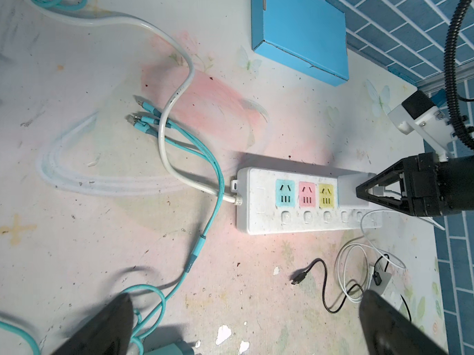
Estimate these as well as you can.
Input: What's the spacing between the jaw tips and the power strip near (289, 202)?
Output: 22.4 cm.
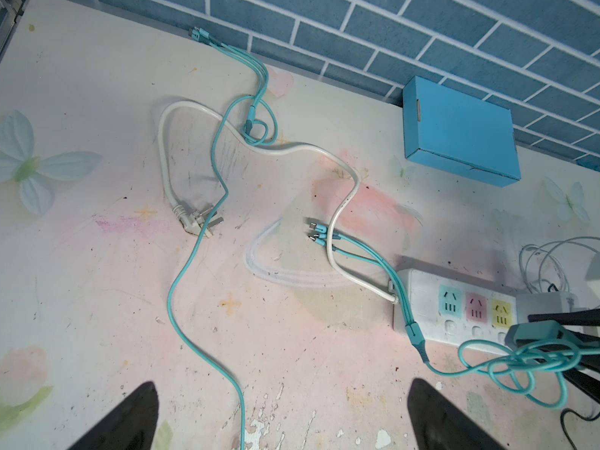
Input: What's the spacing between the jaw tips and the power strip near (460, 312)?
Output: 32.2 cm.
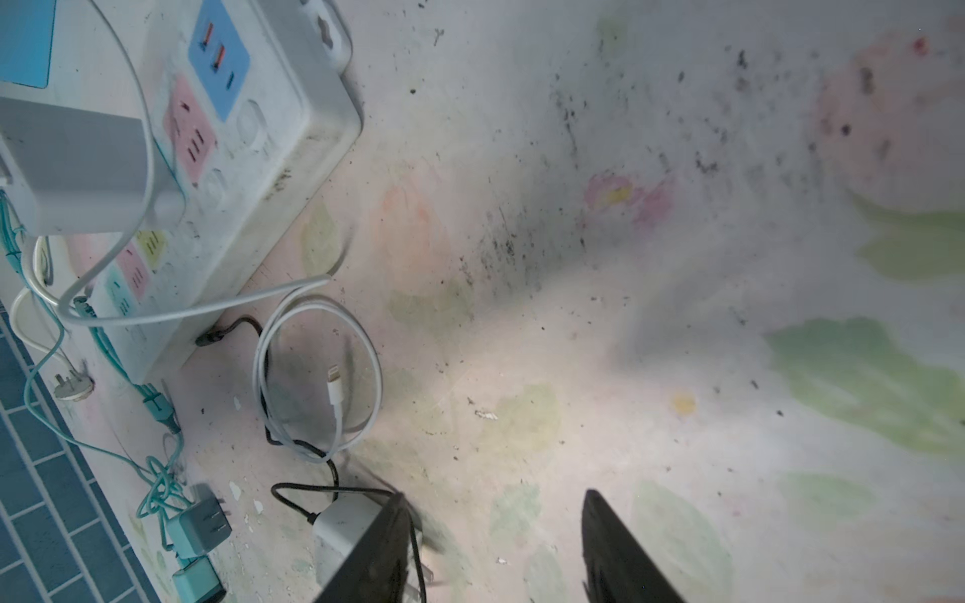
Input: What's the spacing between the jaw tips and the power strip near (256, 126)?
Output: 16.2 cm.
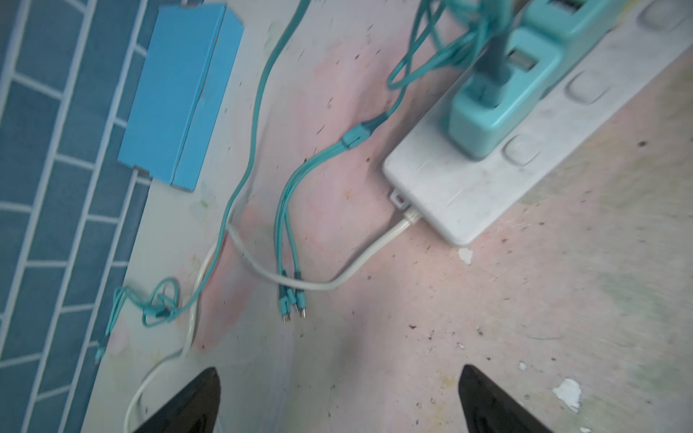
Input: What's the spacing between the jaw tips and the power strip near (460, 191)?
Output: 12.1 cm.
